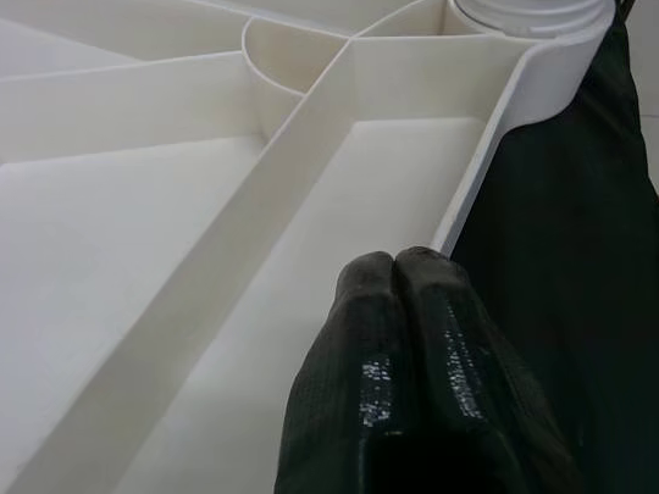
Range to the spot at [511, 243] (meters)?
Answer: 0.16 meters.
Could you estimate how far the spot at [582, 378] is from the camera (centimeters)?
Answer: 13 centimeters.
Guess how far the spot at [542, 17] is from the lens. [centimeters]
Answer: 18 centimeters.
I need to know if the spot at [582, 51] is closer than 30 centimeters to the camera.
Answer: Yes.
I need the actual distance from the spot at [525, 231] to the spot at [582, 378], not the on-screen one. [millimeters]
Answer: 52 millimeters.
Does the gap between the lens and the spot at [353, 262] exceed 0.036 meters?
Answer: Yes.
